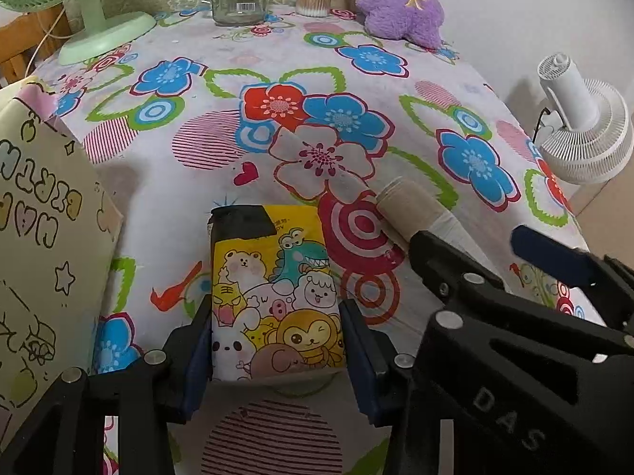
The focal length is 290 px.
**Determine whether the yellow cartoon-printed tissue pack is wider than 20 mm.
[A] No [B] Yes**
[B]

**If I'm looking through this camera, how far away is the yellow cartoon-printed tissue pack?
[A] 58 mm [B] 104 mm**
[B]

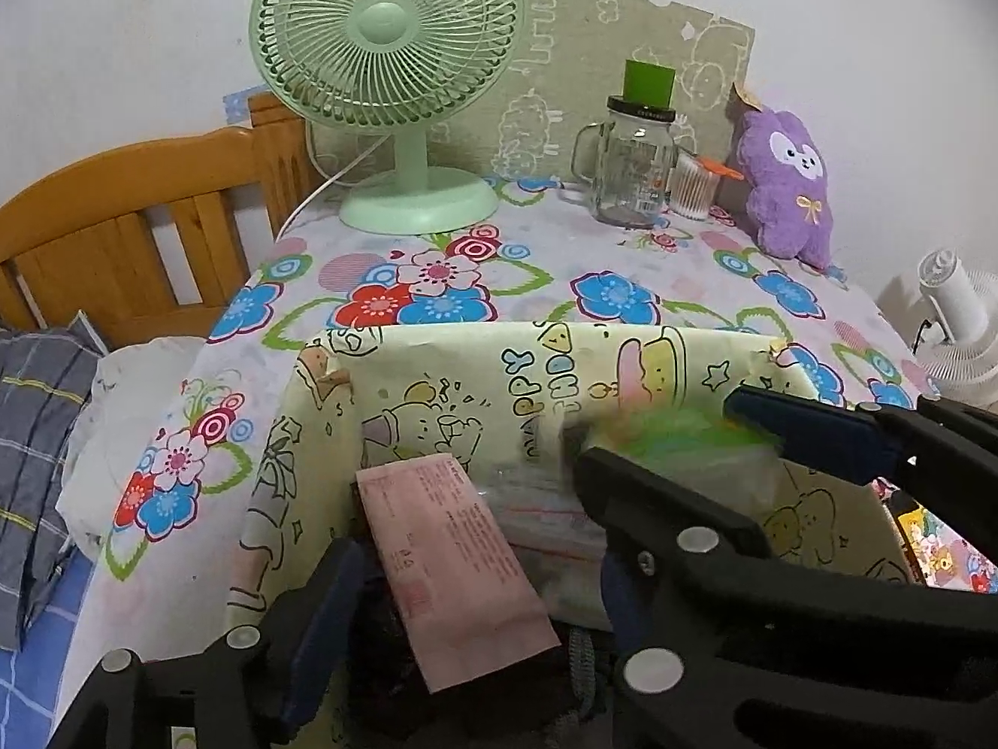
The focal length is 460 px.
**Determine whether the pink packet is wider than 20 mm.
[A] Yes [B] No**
[A]

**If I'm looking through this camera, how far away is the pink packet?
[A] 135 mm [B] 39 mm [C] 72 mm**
[A]

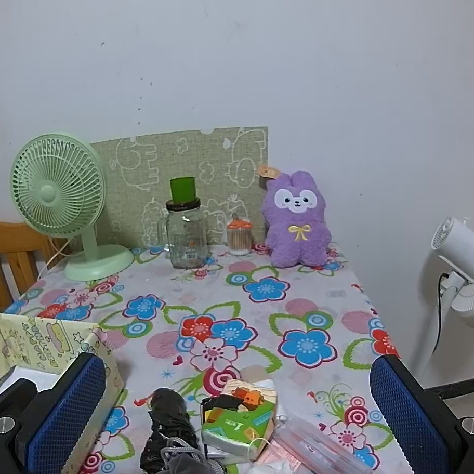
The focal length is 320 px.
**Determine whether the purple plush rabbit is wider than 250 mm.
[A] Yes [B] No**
[B]

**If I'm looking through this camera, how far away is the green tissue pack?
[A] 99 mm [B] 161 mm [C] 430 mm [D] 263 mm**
[D]

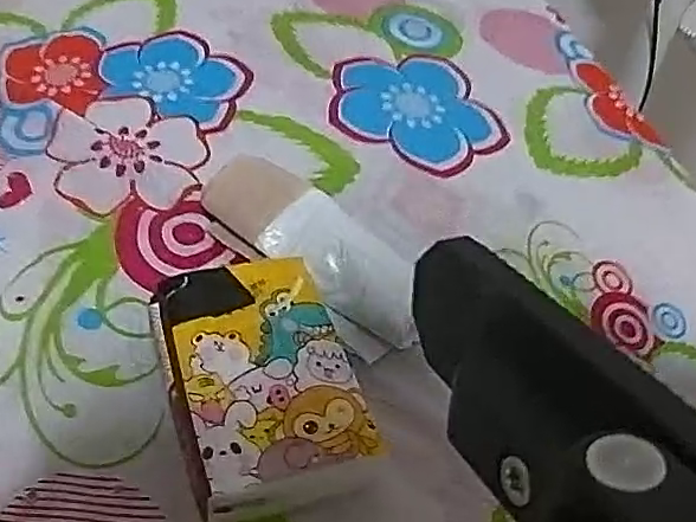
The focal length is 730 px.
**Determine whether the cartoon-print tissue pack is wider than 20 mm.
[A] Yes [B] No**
[A]

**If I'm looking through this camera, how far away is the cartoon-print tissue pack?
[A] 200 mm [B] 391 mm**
[A]

